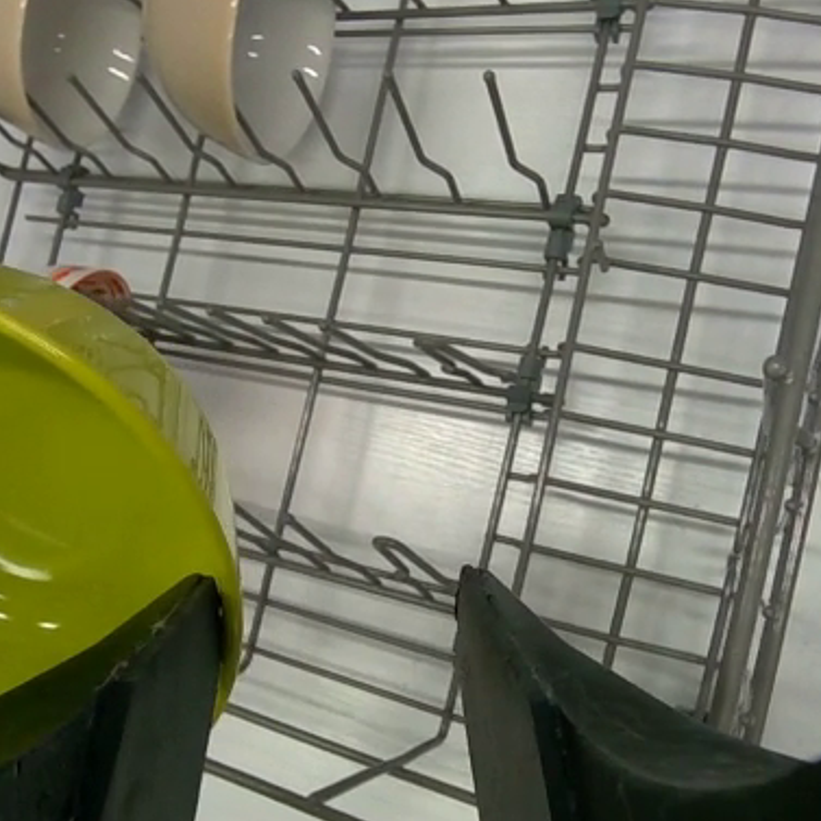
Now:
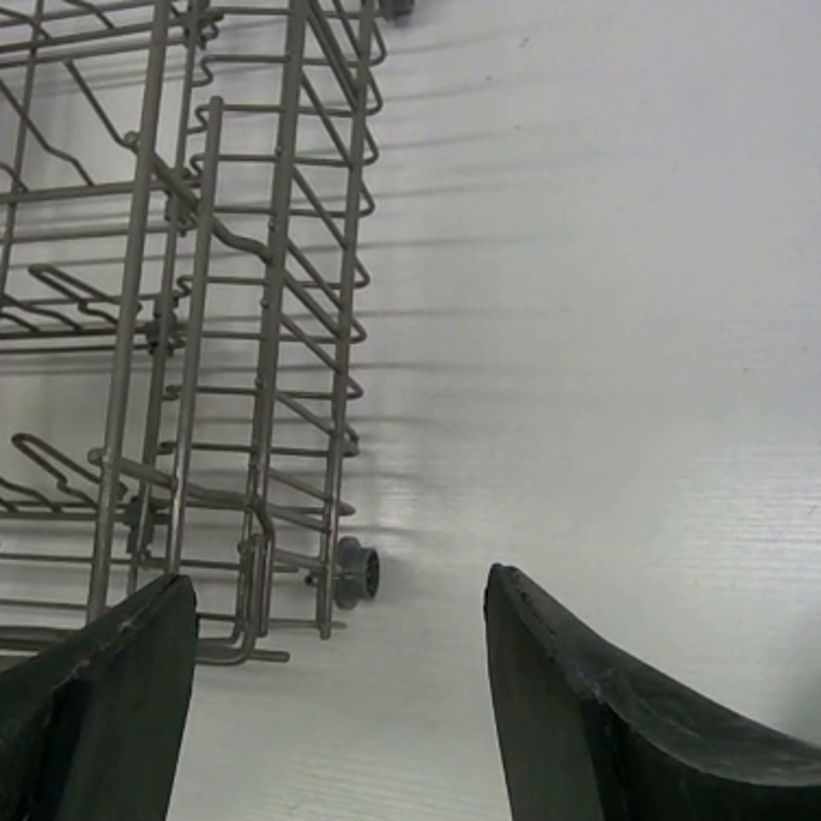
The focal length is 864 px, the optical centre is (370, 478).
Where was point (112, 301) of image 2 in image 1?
[460, 340]
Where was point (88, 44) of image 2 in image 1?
[471, 21]
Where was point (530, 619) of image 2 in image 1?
on the gripper
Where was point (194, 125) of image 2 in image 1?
[596, 142]
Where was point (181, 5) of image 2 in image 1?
out of view
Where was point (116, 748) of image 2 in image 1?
on the gripper
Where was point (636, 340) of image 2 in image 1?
out of view
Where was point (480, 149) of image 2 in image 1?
out of view
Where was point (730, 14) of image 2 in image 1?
out of view
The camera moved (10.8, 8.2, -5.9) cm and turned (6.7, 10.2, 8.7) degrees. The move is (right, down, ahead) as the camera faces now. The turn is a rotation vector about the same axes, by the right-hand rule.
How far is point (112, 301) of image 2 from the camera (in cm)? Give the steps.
Same point in image 1: (460, 340)
Lens distortion: small
With the camera's turn undone = (460, 340) rotated by (-6.7, -10.2, -8.7) degrees = (292, 442)
Parallax in x = 292 - 112 = 180 px
Pixels from centre = 292 - 370 = -78 px
Depth = (focal length · move right - pixels from centre · move ahead) / parallax = (864 · 10.8 - (-78) · (-5.9)) / 180 = (9331.2 - 460.2) / 180 = 8871 / 180 = 49.3 cm
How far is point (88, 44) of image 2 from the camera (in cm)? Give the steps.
Same point in image 1: (471, 21)
Lens distortion: small
With the camera's turn undone = (471, 21) rotated by (-6.7, -10.2, -8.7) degrees = (257, 144)
Parallax in x = 257 - 88 = 169 px
Pixels from centre = 257 - 370 = -113 px
Depth = (focal length · move right - pixels from centre · move ahead) / parallax = (864 · 10.8 - (-113) · (-5.9)) / 169 = (9331.2 - 666.7) / 169 = 8664.5 / 169 = 51.3 cm
